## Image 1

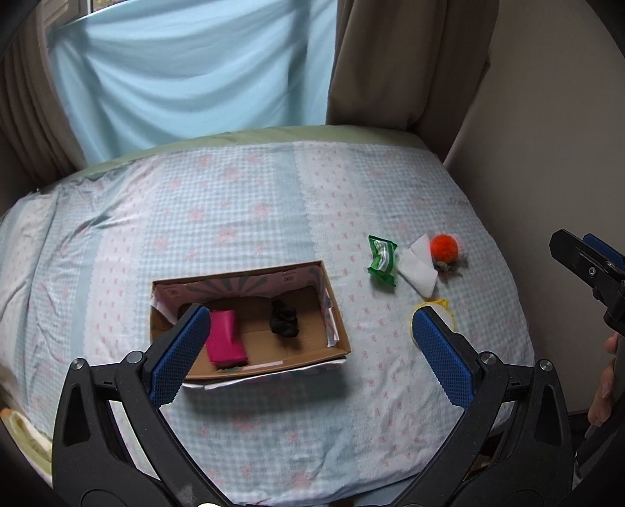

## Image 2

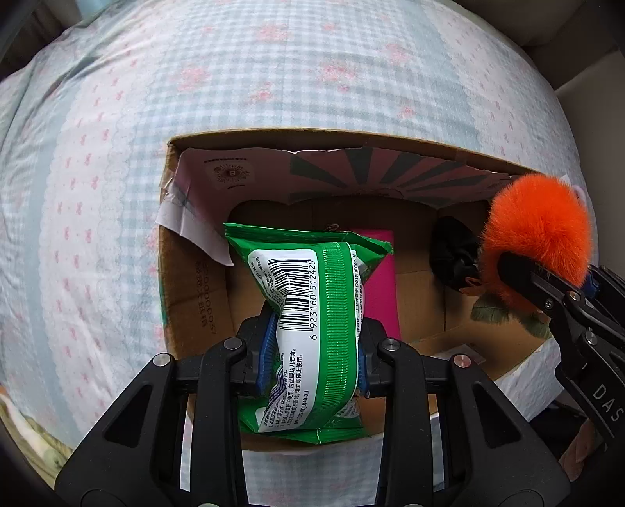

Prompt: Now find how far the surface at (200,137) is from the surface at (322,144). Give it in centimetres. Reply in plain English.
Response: Just about 6.2 cm.

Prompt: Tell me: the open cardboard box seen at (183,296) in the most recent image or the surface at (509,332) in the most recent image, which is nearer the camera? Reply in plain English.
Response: The open cardboard box seen at (183,296) in the most recent image.

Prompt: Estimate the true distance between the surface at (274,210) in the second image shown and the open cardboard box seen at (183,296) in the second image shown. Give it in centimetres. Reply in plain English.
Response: I get 10.4 cm.

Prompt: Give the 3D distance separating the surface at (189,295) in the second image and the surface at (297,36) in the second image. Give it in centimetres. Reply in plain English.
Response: Best guess: 30.2 cm.

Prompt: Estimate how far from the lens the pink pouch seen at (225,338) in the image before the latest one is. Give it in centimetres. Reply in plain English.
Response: I'd estimate 36.7 cm.

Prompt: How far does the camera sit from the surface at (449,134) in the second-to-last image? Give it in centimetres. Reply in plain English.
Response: 76.9 cm or so.

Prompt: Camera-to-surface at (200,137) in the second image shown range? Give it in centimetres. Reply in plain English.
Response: About 10.0 cm.

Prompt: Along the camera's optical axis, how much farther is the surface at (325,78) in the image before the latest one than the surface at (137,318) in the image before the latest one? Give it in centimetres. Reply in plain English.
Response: 36.7 cm.

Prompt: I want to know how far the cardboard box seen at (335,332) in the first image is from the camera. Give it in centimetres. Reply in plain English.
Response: About 35.7 cm from the camera.

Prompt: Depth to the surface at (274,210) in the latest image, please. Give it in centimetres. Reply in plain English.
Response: Roughly 19.2 cm.

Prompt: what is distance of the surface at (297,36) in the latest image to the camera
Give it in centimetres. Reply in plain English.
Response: Approximately 21.5 cm.

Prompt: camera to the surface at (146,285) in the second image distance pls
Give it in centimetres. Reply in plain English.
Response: 17.7 cm, roughly.

